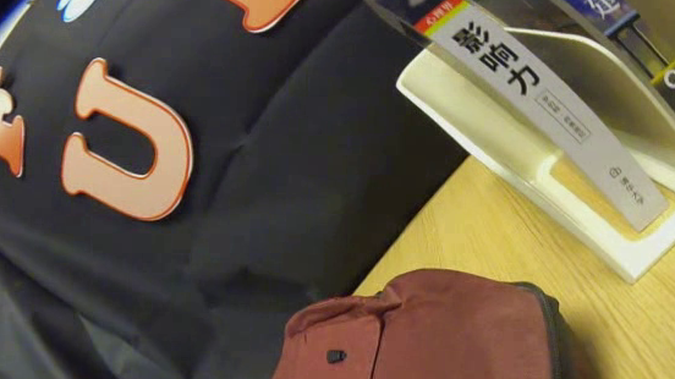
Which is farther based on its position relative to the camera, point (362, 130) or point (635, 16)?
point (362, 130)

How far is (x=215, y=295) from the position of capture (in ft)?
2.555

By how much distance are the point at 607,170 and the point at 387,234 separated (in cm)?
53.7

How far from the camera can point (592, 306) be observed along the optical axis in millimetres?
214

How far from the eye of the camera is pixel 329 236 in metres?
0.712

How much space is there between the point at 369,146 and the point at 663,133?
19.06 inches

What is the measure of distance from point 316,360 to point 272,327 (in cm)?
44.4

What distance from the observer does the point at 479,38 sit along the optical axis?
18.3cm

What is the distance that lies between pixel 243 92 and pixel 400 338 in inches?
19.10

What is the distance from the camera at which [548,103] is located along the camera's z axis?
0.189m

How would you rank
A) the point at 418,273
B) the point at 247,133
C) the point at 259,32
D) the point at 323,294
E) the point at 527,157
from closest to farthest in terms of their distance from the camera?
the point at 418,273
the point at 527,157
the point at 259,32
the point at 247,133
the point at 323,294

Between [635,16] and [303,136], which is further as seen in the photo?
[303,136]

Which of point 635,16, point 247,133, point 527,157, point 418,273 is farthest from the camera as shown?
point 247,133

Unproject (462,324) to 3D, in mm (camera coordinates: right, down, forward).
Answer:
(76, 95, 219)

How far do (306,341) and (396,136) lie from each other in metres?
0.382

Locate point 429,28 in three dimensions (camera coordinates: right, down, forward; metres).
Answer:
(0.038, -0.096, 0.185)

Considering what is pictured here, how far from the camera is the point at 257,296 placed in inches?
30.50

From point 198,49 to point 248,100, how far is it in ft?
0.450

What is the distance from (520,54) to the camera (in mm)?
183

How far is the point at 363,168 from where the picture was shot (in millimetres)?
655

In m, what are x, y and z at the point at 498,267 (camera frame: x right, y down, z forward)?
(0.160, 0.086, 0.359)

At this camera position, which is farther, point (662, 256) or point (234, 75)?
point (234, 75)

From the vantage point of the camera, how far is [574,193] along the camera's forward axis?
12.07 inches
